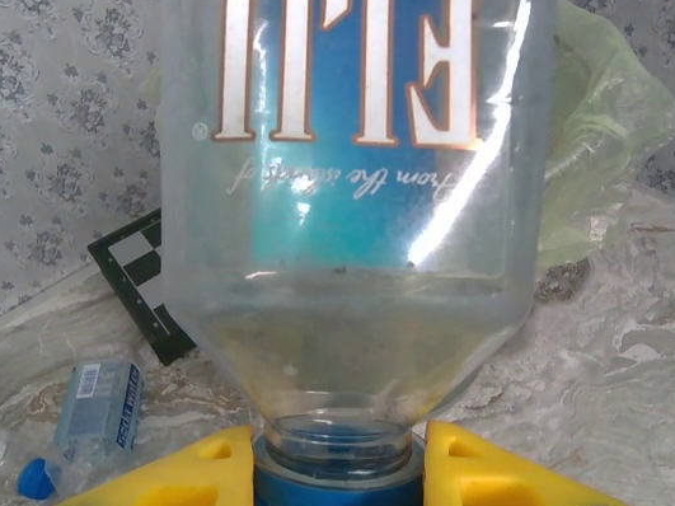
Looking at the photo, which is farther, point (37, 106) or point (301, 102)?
point (37, 106)

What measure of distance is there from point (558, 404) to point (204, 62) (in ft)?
1.539

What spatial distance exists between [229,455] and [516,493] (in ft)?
0.142

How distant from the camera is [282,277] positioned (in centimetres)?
6.7

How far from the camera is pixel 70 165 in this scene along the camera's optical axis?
0.559 m

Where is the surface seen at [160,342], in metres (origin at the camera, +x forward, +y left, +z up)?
(0.480, 0.172, -0.088)

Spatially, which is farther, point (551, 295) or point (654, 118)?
point (551, 295)

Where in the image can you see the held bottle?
[348, 220]

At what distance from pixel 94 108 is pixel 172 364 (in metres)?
0.293

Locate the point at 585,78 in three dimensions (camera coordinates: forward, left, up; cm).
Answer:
(29.7, -14.5, 10.2)

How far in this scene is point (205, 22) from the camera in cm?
6.8

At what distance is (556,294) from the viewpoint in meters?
0.535

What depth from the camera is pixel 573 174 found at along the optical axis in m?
0.247

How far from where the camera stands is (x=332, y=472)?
7.0 centimetres

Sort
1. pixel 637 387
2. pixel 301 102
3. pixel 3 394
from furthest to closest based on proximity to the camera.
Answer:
pixel 3 394 → pixel 637 387 → pixel 301 102

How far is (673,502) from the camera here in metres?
0.388

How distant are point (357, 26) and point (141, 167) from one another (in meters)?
0.612

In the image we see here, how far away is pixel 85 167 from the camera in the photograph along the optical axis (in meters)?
0.571
